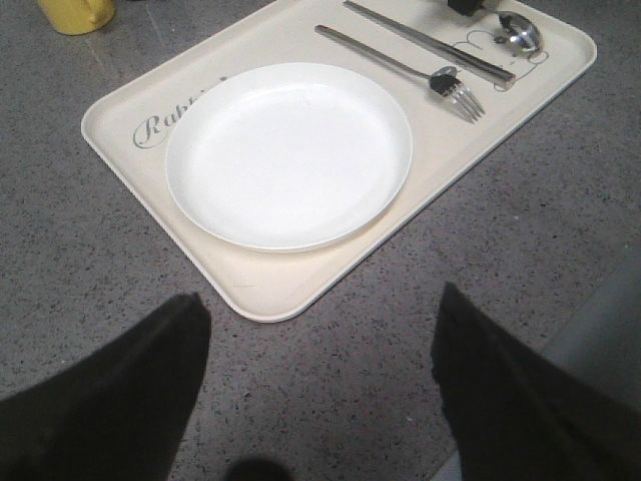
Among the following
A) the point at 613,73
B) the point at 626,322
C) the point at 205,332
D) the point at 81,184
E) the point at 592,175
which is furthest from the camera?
the point at 613,73

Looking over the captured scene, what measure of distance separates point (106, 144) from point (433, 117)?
0.267 m

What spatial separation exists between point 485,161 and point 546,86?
98mm

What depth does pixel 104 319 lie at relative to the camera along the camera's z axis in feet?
1.045

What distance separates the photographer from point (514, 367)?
8.3 cm

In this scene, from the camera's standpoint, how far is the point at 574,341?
0.950ft

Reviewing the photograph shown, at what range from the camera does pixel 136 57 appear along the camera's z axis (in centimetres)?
47.3

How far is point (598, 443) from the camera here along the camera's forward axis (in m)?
0.065

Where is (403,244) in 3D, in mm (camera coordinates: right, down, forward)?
(56, 18, 335)

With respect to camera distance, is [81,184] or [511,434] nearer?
[511,434]

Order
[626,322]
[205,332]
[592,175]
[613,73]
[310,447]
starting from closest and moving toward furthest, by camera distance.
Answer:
[205,332] < [310,447] < [626,322] < [592,175] < [613,73]

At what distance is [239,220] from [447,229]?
0.145m

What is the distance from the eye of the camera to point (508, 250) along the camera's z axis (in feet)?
1.071

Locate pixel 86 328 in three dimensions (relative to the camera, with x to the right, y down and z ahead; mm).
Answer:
(-150, 70, 316)

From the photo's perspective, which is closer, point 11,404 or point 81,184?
point 11,404

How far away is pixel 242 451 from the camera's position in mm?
269

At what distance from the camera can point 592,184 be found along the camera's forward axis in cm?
35.1

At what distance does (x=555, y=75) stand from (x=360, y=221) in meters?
0.223

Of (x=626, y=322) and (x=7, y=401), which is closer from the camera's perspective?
(x=7, y=401)

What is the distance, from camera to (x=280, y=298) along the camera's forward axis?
315mm

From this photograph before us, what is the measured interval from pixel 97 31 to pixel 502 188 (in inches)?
16.55

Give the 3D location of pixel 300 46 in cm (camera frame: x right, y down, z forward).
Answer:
(-1.9, -16.1, 46.3)

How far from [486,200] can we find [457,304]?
0.857 ft
